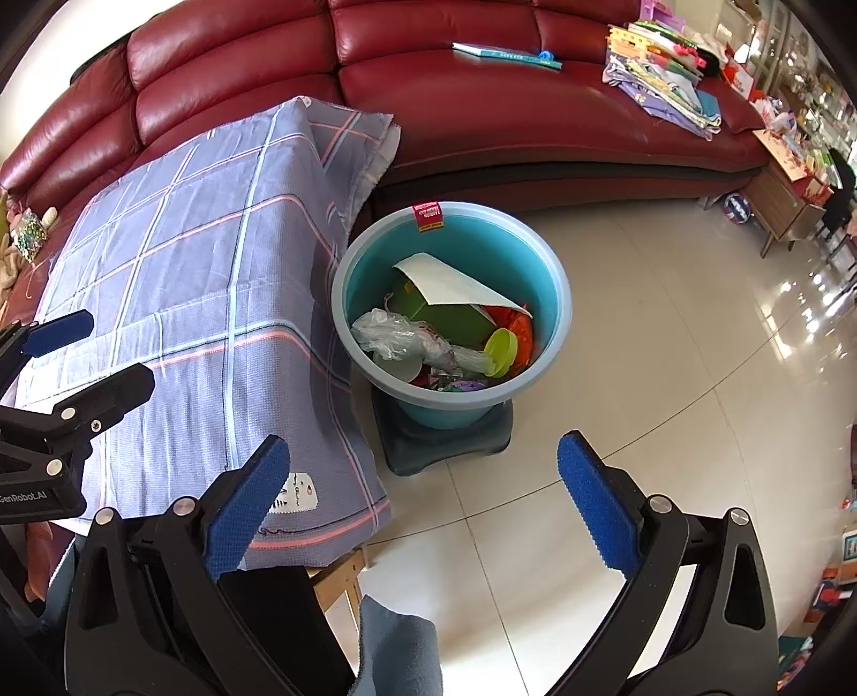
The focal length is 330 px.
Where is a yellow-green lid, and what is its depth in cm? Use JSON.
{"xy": [504, 348], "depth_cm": 34.6}
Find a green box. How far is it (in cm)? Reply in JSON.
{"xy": [455, 321], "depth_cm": 36.7}
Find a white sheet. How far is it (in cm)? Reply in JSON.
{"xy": [455, 283], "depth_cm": 33.7}
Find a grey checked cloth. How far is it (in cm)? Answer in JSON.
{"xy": [202, 256], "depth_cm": 27.3}
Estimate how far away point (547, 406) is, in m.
0.686
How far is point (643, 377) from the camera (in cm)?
70.0
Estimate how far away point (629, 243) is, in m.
0.888
